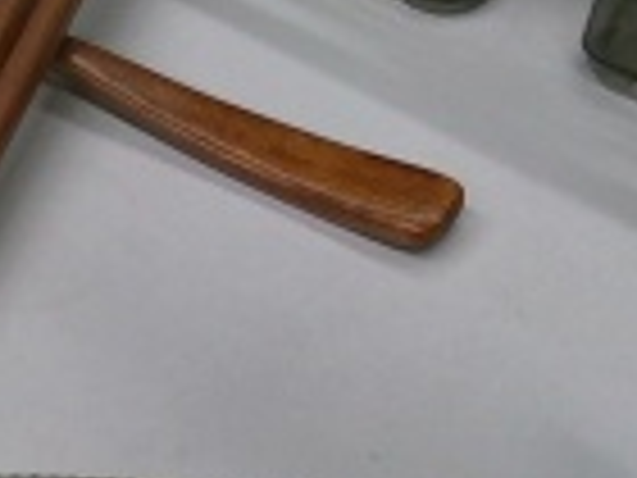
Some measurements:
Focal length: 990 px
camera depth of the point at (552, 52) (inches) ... 8.5
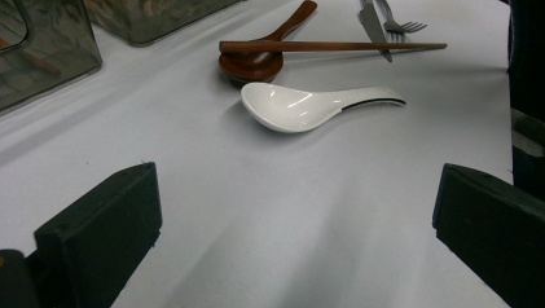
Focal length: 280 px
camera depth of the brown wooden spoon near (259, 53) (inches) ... 8.2
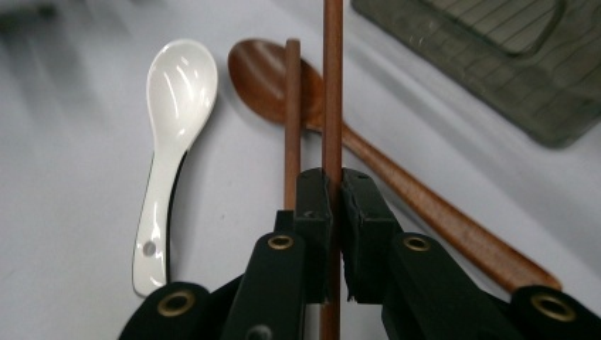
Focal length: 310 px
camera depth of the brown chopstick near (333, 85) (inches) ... 3.7
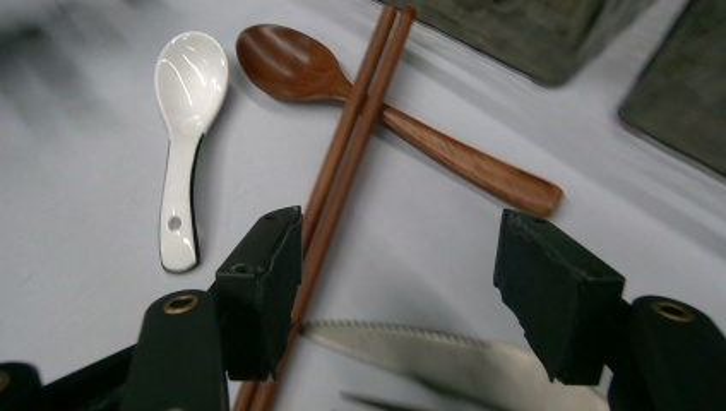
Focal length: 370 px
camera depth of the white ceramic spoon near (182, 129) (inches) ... 7.3
